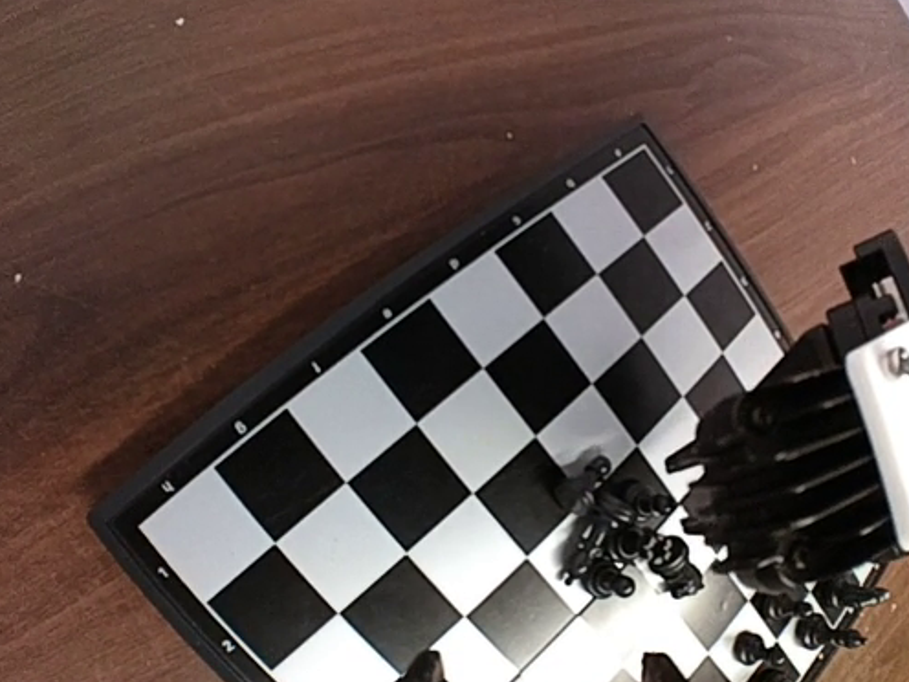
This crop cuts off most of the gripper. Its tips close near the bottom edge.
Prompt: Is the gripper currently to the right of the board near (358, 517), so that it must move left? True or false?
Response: true

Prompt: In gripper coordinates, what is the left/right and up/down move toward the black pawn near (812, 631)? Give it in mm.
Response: Move the gripper 133 mm right and 145 mm down.

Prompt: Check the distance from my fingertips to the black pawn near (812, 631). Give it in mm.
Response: Close to 233 mm.

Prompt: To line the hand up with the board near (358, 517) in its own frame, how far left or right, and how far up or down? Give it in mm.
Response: The in-plane displacement from the gripper axis to the board near (358, 517) amounts to 62 mm left and 41 mm down.

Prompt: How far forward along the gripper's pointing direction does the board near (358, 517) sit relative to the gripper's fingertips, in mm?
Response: Something like 93 mm.

